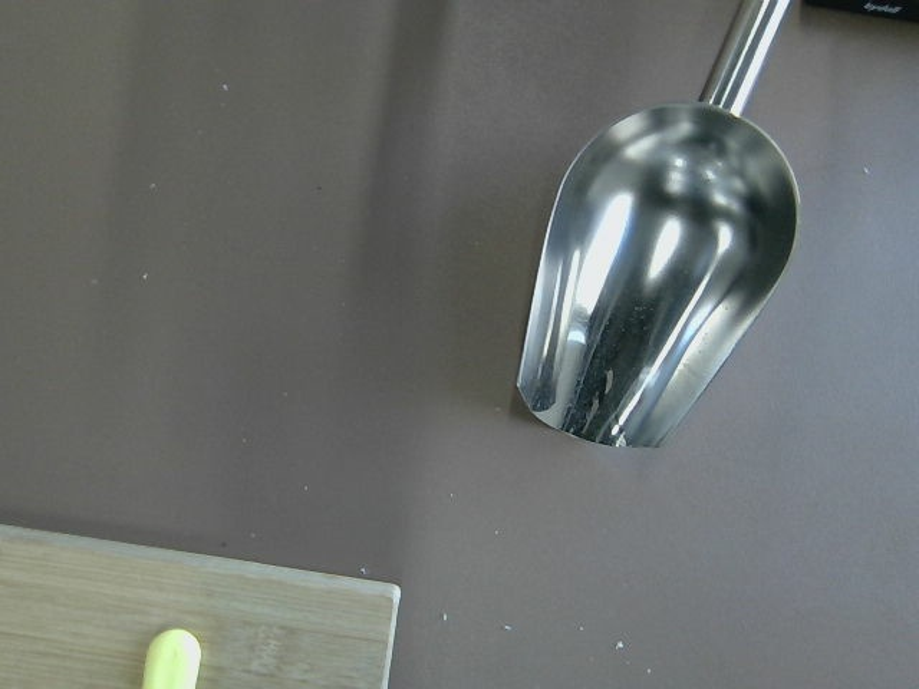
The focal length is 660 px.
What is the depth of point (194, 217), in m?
0.31
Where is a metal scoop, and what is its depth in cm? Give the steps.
Pixel: (655, 287)
Edge pixels: (561, 186), (791, 248)
Size in the image = √((791 - 561)² + (248 - 186)²) = 238 px
Physical size ≈ 9.5 cm
Depth = focal length · physical size / size in the image = 660 · 9.5 / 238 = 26.3 cm
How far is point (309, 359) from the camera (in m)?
0.31
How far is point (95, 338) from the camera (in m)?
0.31
